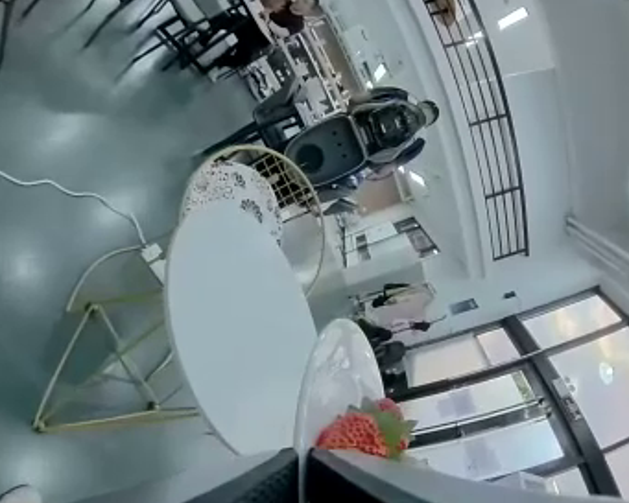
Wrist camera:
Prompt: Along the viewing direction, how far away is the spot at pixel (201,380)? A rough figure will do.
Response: 0.3 meters

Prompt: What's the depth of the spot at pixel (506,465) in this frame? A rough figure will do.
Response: 2.3 meters

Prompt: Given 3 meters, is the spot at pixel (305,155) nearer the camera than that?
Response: yes

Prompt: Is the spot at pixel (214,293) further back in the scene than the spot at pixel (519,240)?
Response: no

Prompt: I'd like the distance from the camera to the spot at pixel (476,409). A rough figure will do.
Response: 3.1 meters

